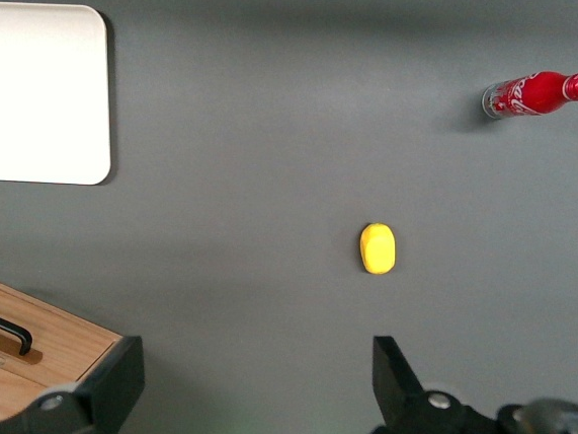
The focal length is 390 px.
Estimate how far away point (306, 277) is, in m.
0.638
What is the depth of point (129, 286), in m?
0.651
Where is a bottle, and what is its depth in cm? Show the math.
Pixel: (534, 94)
Endpoints: (535, 73), (545, 112)
Apparent size = √((545 − 535)² + (112 − 73)²) = 40 px
Actual size ≈ 4.9 cm
Depth = focal length × actual size ÷ apparent size = 390 × 4.9 ÷ 40 = 47.8 cm
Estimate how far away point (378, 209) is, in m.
0.614
